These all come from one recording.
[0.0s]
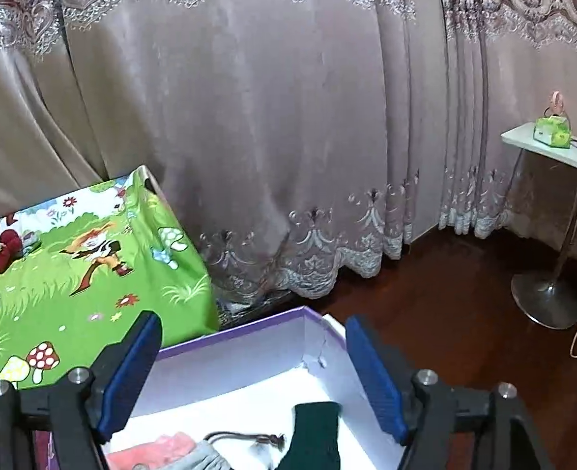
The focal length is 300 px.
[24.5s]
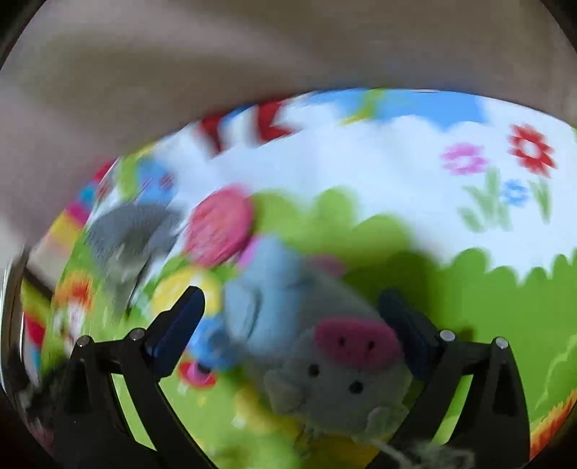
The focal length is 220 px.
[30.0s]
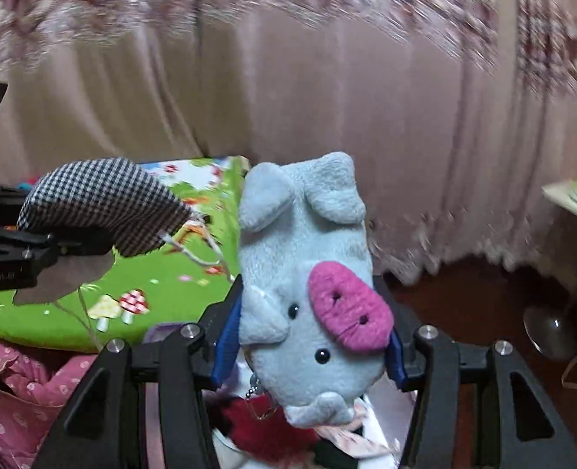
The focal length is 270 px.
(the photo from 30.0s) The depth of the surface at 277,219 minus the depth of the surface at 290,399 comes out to 30 mm.
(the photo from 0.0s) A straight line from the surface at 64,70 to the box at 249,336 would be 727 mm long.
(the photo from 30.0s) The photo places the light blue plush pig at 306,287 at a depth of 98 mm.
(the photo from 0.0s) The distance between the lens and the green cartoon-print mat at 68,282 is 419 mm.
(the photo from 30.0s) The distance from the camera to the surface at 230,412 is 271 mm.
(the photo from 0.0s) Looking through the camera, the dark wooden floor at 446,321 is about 1051 mm away.
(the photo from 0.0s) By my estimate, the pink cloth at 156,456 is 245 mm from the camera.
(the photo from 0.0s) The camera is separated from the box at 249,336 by 328 mm.
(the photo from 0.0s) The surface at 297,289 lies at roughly 1107 mm from the camera.
